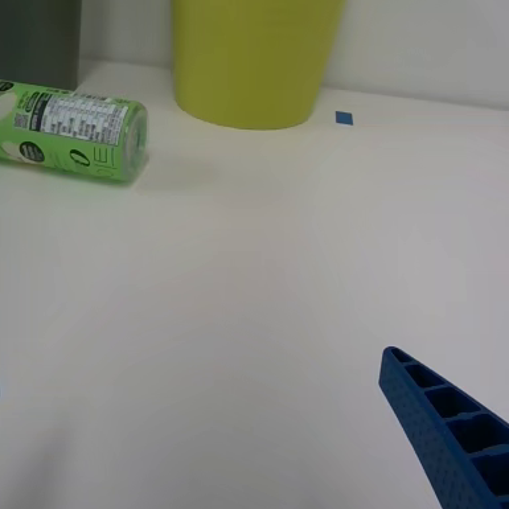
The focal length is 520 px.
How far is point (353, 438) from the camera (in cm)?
23.8
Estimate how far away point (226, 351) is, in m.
0.278
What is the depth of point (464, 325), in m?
0.307
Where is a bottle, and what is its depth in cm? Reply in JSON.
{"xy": [12, 120], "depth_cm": 40.0}
